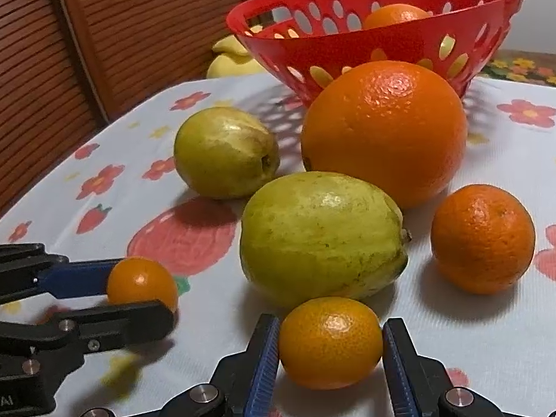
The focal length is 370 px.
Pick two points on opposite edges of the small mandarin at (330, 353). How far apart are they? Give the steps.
Real size ≈ 3.0 cm
Endpoints: (330, 297), (330, 389)
Size in pixels = 389 − 297 = 92 px
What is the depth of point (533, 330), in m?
0.132
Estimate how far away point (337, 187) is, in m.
0.134
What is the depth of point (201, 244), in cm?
20.7
